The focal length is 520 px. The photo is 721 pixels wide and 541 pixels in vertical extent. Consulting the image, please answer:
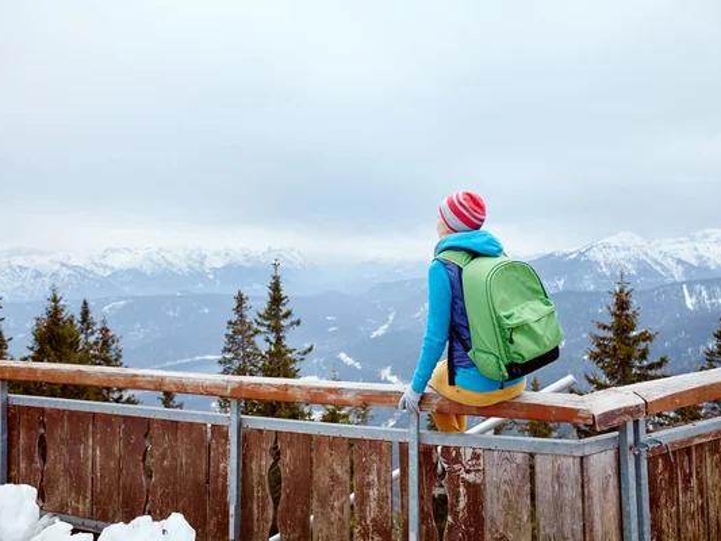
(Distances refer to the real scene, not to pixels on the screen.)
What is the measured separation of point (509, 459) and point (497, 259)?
101cm

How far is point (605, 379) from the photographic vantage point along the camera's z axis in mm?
27358

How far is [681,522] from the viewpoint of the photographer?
2.75 meters

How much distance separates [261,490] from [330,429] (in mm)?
594

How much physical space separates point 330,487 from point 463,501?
75cm

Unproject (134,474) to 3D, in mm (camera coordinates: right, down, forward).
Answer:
(-1444, 1303, 3338)

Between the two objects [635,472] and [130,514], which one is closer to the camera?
[635,472]

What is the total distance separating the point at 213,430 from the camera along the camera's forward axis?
3185 millimetres

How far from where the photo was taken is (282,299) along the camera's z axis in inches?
1340

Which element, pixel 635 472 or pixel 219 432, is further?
pixel 219 432

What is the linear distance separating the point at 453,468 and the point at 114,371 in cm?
222

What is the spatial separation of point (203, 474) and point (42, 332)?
32006 millimetres

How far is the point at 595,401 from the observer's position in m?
2.45

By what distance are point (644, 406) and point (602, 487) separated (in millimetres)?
455

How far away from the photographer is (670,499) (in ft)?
8.92

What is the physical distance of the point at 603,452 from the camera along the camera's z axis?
8.23 feet

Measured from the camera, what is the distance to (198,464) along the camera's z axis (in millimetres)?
3193

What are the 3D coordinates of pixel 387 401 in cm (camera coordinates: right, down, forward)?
(14, 67, 267)

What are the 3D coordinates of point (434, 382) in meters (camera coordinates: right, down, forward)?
(0.40, 0.60, 2.76)

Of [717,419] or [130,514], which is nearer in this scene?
[717,419]

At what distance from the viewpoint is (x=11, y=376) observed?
3572mm
